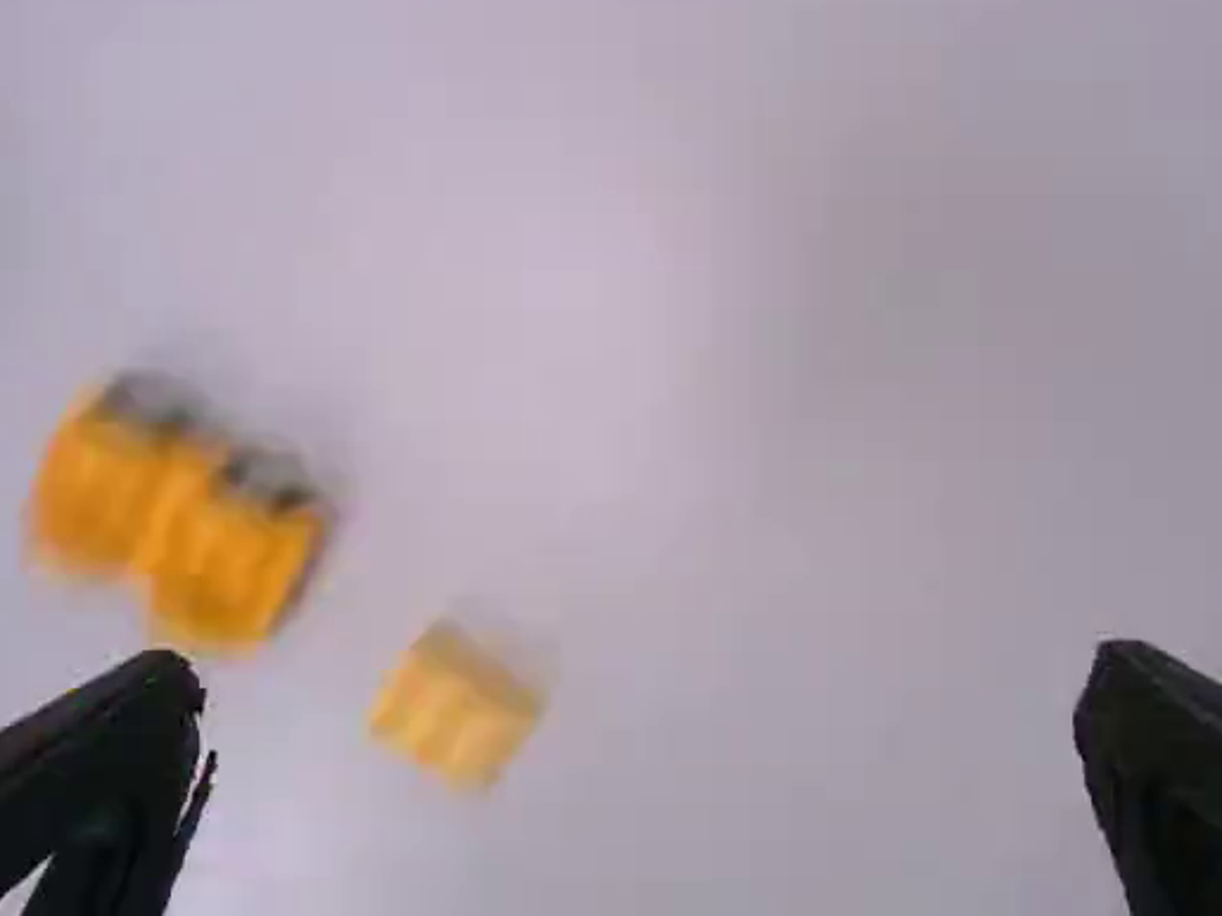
The yellow block @ (454, 713) measures 4.9 cm across.
The yellow block @ (454, 713) appears at a camera distance of 31.9 cm.
